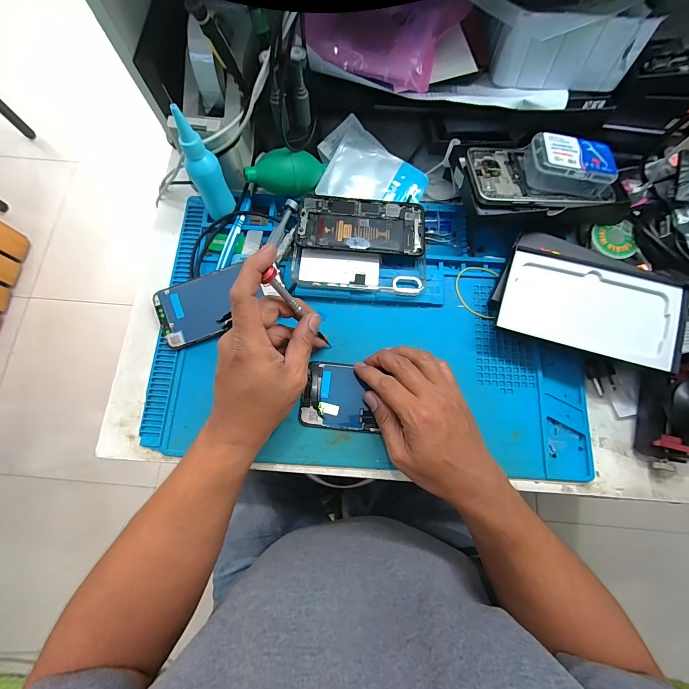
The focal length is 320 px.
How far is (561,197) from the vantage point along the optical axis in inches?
13.64

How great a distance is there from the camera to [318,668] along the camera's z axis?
0.678 ft

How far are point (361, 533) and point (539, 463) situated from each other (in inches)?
8.11

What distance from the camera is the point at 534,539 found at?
28.2 centimetres

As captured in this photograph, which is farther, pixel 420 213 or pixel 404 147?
pixel 404 147

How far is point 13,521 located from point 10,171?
134.5 centimetres

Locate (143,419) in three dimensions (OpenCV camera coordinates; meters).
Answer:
(-0.216, 0.082, 0.347)

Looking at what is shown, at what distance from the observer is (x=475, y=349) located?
0.365 metres

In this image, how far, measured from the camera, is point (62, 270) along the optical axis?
126.6 cm

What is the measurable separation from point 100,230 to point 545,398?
166.0cm

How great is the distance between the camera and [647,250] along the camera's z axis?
366 mm

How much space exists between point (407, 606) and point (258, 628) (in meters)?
0.118

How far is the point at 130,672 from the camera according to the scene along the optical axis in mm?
249

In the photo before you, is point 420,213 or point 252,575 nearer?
point 252,575

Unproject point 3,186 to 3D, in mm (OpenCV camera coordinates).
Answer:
(-1375, -635, 1331)

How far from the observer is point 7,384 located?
1.142 meters

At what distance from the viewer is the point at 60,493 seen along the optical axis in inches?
43.98

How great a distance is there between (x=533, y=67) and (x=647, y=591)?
1.501 m

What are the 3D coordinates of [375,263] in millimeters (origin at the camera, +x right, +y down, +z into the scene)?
(37, -94, 376)

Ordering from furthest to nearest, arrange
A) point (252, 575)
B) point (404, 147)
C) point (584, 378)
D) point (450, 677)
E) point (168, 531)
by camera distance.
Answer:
point (404, 147) → point (584, 378) → point (252, 575) → point (168, 531) → point (450, 677)

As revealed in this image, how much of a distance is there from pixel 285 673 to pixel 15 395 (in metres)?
1.467

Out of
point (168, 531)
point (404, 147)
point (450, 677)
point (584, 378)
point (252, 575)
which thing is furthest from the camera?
point (404, 147)
